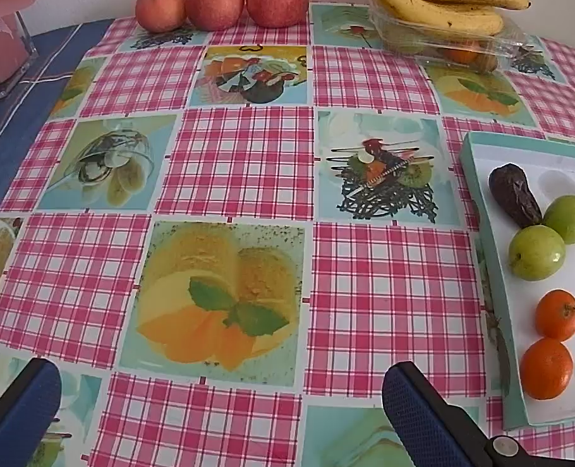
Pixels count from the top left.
**Please tell me the depth of the surface at column 410, row 172 as seen from the camera. No need to be exact. Don't use digits.**
Thirty centimetres.

**Which is nearer to the camera, would you say: the surface at column 69, row 413 or the surface at column 230, row 139?**
The surface at column 69, row 413.

**how far between the surface at column 69, row 413 and the surface at column 210, row 354
No need to be exact. Don't use digits.**
Ten centimetres.

**Which has the lower depth value, the surface at column 201, row 233 or the surface at column 148, row 131?**
The surface at column 201, row 233.

**please estimate depth for the surface at column 170, row 311
No need to be exact. Don't use digits.**
Twenty-four centimetres.

**How far off is the surface at column 210, row 354 from whoever took this picture? No need to be exact. Don't use digits.**
Twenty-three centimetres.

